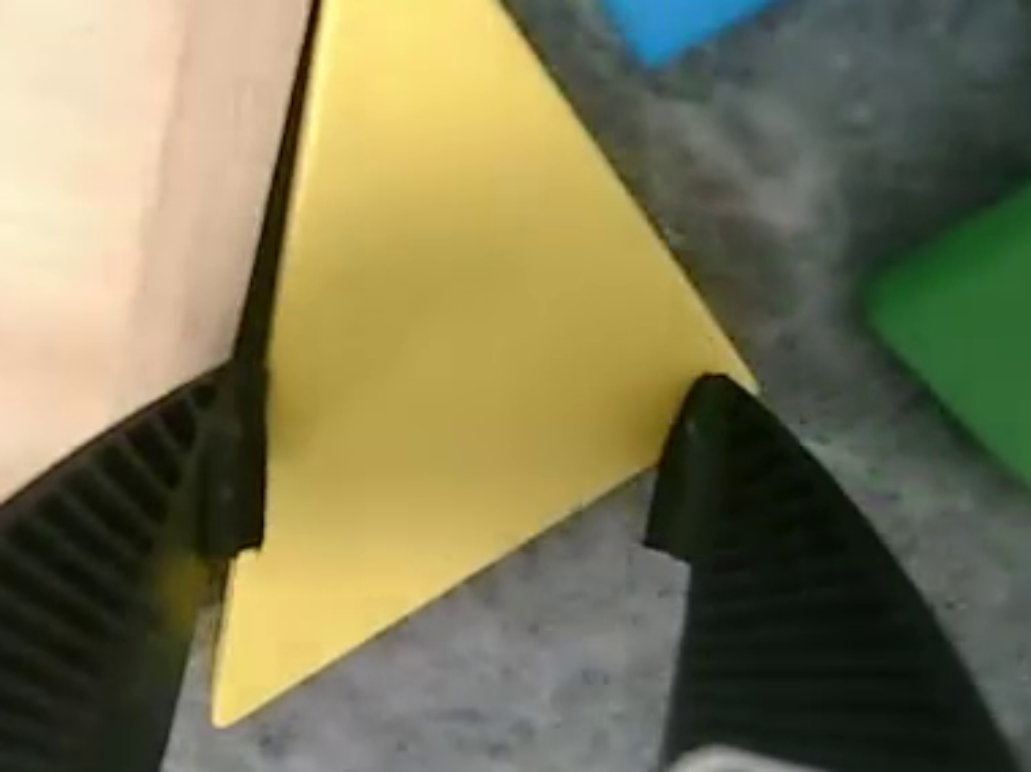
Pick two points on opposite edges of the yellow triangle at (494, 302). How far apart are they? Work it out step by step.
Physical span ~ 4.4 cm
Edge pixels: (282, 269), (728, 340)
Span in the image = sqrt((728 - 282)**2 + (340 - 269)**2) = 452 px
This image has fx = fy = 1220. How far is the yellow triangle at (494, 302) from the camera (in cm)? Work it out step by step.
Distance = focal length * physical span / span in the image = 1220 * 4.4 / 452 = 11.9 cm
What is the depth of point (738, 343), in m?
0.128
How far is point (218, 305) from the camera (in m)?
0.119
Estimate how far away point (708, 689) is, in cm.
8.4
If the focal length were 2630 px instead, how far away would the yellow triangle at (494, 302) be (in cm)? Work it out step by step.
Distance = focal length * physical span / span in the image = 2630 * 4.4 / 452 = 25.6 cm
